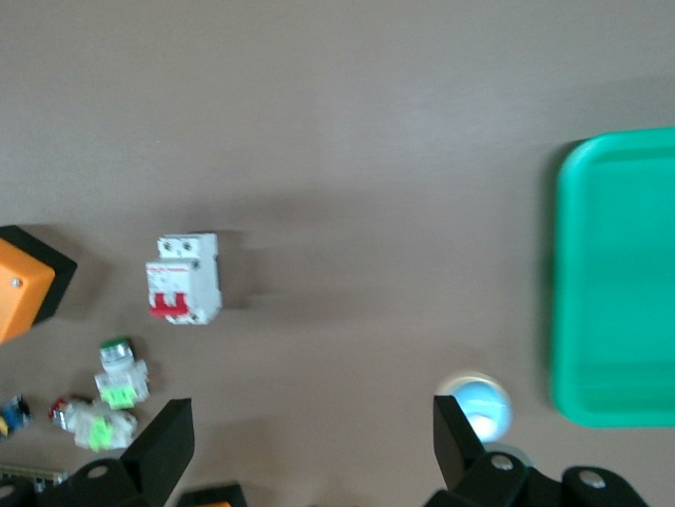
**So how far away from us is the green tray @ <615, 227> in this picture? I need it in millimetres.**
365

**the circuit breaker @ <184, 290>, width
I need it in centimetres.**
6.3

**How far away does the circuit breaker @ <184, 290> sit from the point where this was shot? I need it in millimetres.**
340

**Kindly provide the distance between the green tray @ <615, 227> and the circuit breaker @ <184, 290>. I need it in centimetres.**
38.3

